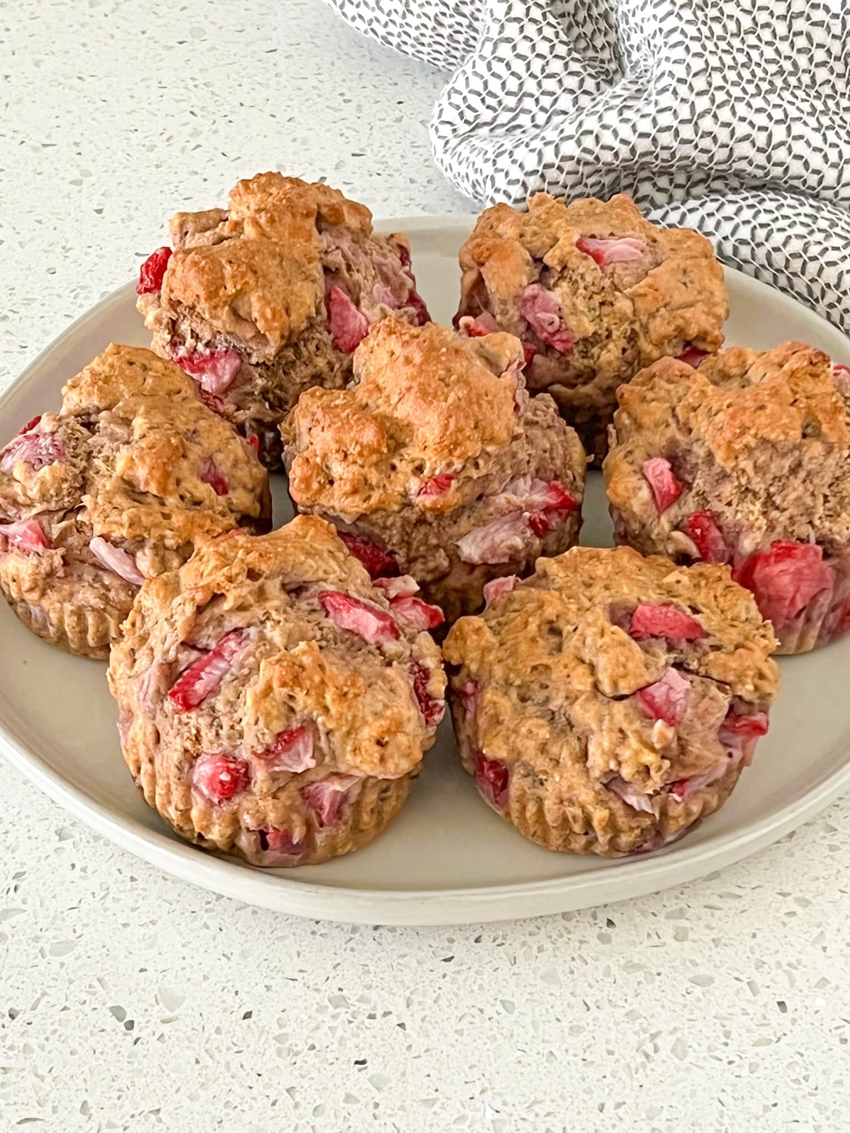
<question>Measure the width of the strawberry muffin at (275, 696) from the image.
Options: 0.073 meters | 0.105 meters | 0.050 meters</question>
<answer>0.073 meters</answer>
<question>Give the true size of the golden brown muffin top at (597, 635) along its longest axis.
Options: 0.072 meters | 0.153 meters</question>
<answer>0.072 meters</answer>
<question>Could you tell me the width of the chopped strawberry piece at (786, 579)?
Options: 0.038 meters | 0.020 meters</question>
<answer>0.020 meters</answer>
